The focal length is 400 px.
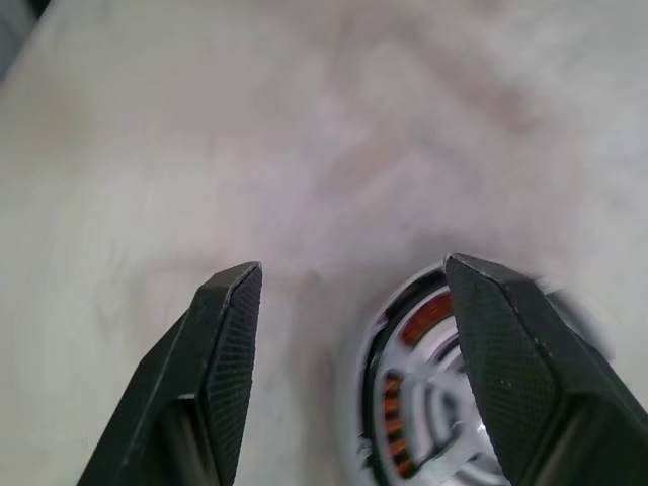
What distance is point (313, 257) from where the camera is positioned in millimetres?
156

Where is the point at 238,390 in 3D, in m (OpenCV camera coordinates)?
(-0.015, 0.028, 0.076)

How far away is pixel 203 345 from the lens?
66mm

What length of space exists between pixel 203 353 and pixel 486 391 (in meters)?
0.06

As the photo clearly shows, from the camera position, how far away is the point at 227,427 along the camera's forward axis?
2.77 inches

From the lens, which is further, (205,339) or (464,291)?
(464,291)

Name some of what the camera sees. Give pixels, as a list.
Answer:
- housing (430, 406)

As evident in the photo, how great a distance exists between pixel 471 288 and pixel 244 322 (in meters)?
0.05

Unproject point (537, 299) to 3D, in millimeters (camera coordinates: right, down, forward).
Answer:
(39, 10, 71)

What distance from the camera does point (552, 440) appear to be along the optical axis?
0.198 ft

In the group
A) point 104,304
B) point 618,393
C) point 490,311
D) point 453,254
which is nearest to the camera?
point 618,393

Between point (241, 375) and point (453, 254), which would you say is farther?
point (453, 254)

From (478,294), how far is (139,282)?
0.11m

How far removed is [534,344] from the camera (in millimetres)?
64

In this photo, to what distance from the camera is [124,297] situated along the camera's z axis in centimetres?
13.8

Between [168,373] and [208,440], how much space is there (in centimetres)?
1.2

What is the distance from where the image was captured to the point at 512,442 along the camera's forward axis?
69 mm

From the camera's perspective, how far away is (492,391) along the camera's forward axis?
7.7 cm
